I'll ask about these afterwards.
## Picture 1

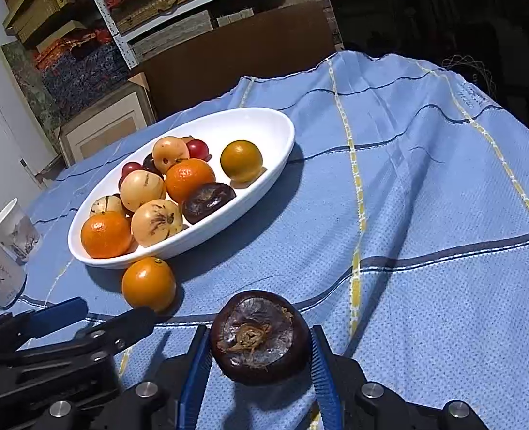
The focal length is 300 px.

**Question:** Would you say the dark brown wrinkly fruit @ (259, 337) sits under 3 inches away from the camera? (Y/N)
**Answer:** N

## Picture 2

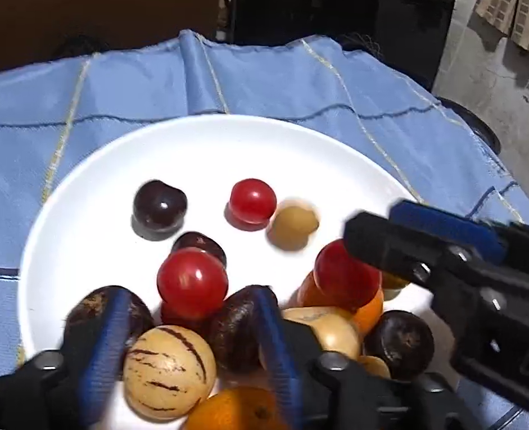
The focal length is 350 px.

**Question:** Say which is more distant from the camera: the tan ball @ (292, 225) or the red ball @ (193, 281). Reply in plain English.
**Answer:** The more distant is the tan ball.

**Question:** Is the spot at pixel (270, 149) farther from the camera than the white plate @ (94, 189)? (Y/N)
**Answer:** Y

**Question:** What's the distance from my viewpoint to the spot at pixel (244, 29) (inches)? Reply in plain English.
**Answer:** Somewhere near 39.5 inches.

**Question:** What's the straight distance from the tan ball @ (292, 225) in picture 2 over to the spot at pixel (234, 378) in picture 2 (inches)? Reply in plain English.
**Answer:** About 3.7 inches.

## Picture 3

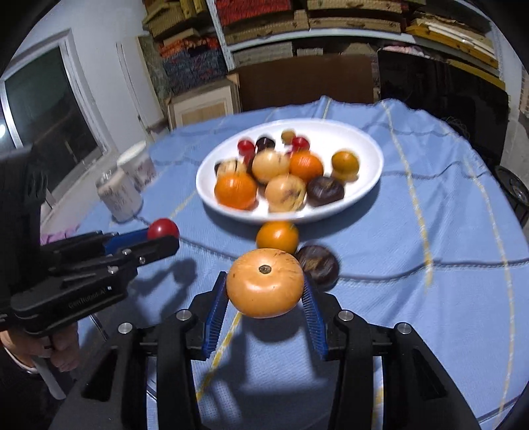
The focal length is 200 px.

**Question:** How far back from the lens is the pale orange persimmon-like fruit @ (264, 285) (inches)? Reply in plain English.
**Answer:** 4.0 inches, roughly.

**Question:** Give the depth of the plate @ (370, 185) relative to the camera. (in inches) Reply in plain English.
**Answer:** Depth: 7.3 inches.

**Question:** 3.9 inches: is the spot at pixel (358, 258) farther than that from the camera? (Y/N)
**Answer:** Y

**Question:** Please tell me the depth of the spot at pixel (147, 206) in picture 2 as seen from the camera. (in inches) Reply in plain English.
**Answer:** The camera is 7.4 inches from the spot at pixel (147, 206) in picture 2.

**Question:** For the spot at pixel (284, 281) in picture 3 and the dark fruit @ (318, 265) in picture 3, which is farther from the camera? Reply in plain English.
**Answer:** The dark fruit @ (318, 265) in picture 3 is further.

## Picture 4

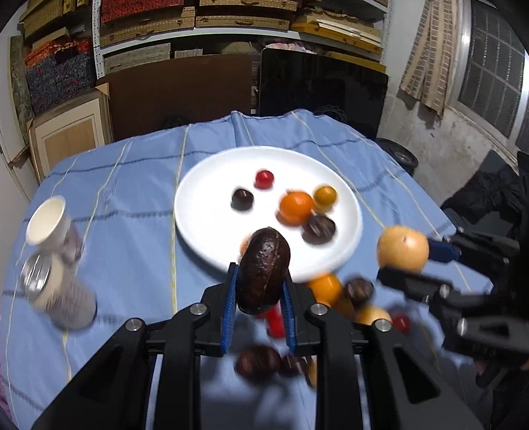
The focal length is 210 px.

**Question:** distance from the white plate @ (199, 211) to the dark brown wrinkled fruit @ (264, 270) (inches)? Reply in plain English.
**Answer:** It's about 8.2 inches.

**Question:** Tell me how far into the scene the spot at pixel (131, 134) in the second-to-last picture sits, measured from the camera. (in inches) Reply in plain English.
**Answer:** 44.6 inches, roughly.

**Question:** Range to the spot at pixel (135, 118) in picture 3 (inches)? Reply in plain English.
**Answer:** Roughly 44.2 inches from the viewpoint.

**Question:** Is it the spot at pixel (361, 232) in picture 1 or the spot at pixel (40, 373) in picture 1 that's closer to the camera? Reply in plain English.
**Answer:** The spot at pixel (40, 373) in picture 1 is closest.

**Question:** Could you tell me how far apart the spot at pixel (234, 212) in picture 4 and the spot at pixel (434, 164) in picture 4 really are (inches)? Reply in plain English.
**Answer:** About 60.8 inches, straight-line.

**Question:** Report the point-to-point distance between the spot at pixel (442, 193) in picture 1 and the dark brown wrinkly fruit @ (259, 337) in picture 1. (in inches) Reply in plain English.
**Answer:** Around 6.5 inches.

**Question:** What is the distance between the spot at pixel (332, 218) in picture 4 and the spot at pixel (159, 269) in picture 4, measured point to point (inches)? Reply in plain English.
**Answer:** roughly 9.7 inches

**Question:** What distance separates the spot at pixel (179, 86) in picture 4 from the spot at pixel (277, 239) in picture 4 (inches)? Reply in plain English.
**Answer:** Roughly 46.8 inches.

